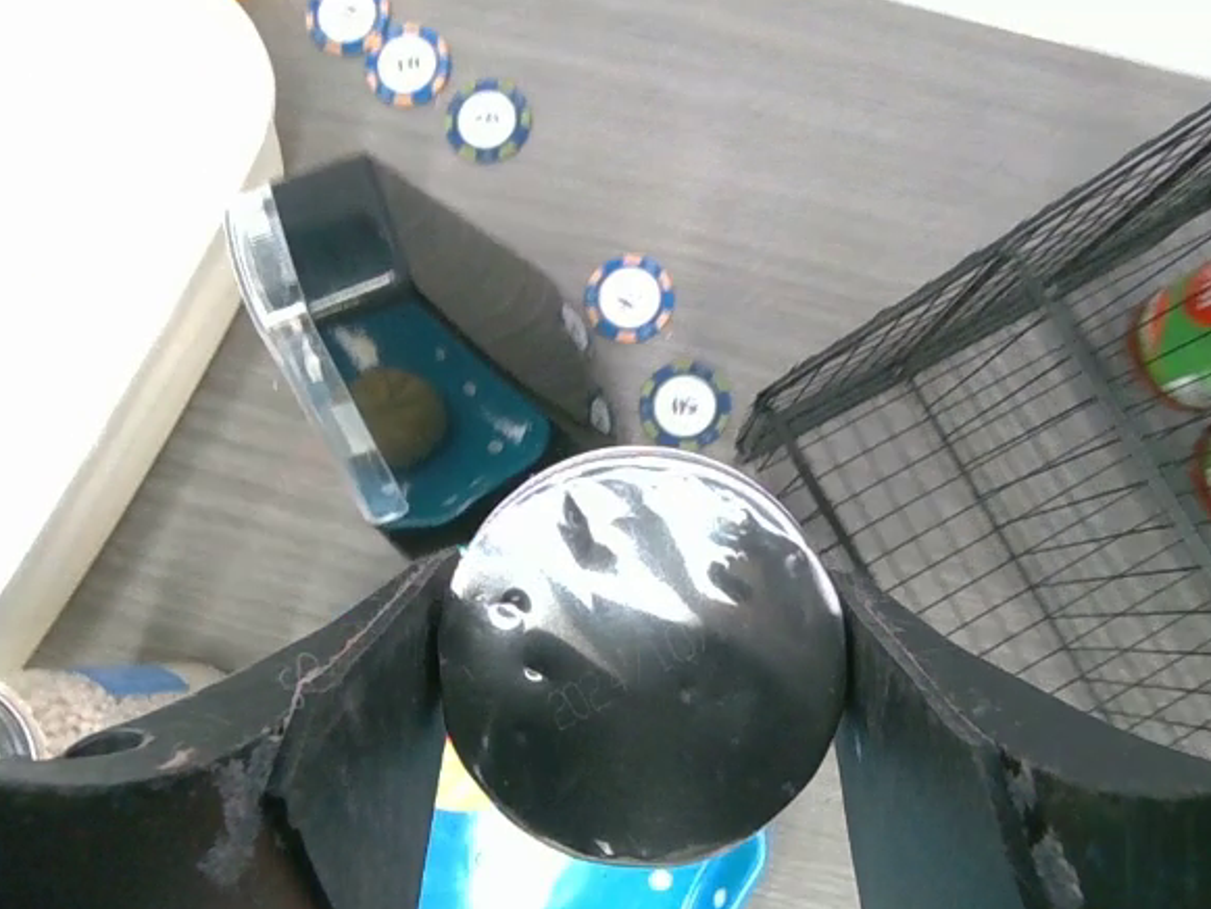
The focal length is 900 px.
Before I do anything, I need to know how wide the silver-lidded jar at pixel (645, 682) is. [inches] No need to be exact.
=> ~2 in
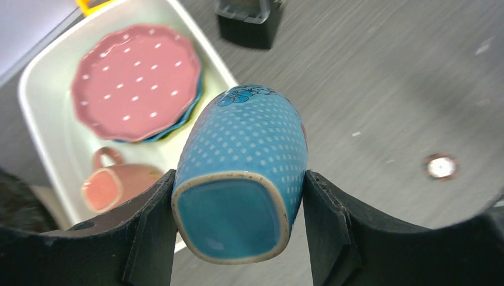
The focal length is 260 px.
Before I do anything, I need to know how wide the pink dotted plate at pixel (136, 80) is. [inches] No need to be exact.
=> ~8 in
